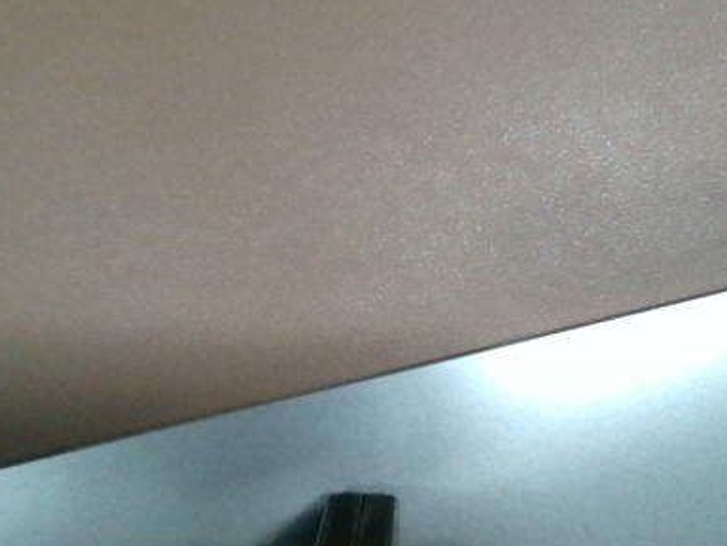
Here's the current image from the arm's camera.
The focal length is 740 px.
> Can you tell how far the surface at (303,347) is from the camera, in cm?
17.2 cm.
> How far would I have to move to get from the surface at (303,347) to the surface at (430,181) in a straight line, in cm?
4.9 cm.
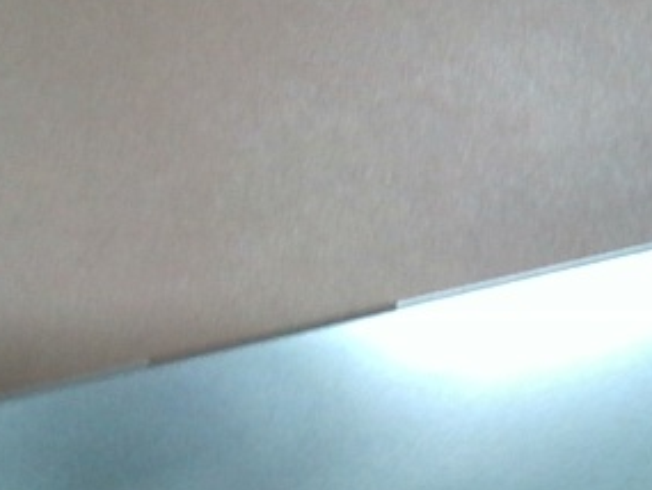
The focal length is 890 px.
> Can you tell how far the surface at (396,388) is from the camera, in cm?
19.1 cm.
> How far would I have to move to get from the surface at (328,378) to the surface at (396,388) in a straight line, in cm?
1.5 cm.
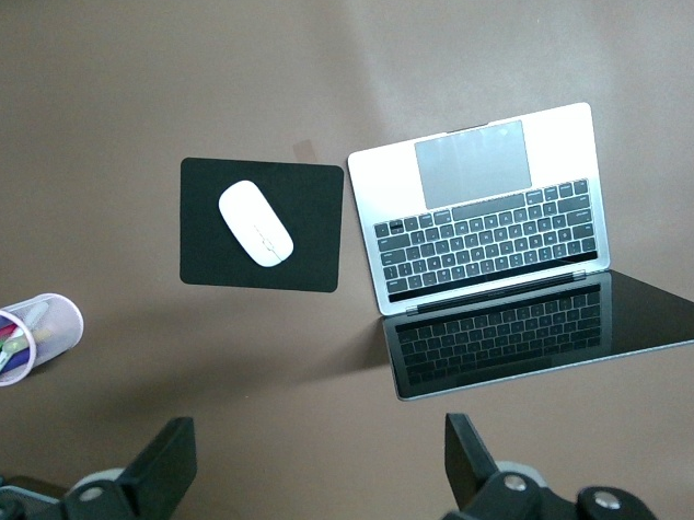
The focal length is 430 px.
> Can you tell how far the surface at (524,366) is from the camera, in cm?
36.5 cm.
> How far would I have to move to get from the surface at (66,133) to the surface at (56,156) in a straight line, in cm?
3.2 cm.
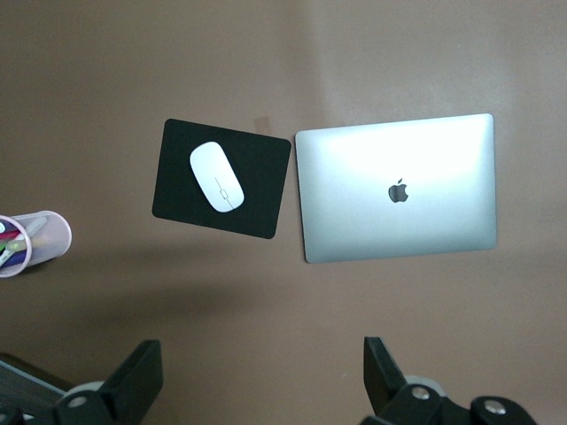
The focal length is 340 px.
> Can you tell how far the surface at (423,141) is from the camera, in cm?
52.6 cm.
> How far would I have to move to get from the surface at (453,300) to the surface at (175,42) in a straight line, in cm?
60.4 cm.
